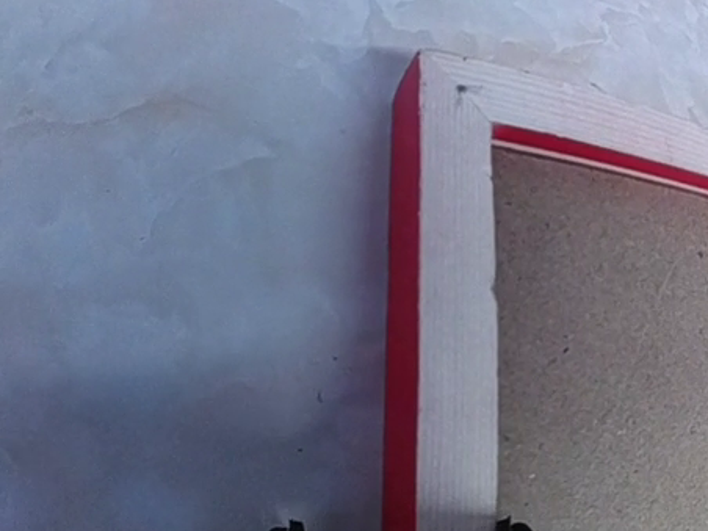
Between the point at x=705, y=119 and the point at x=292, y=160, the object deeper in the scene is the point at x=705, y=119.
Measured from the camera, the point at x=93, y=232 is 10 centimeters away.
From where the picture was taken, the point at x=274, y=61 is about 12 centimeters away.
The estimated depth of the point at x=420, y=157 from the camera is 10 centimeters.
The point at x=196, y=201 sits 11 centimeters from the camera.
The camera's distance to the point at x=539, y=288 comes out to 11 centimeters.
Taking depth into account, the point at x=705, y=119 and the point at x=196, y=201 are 16 centimeters apart.
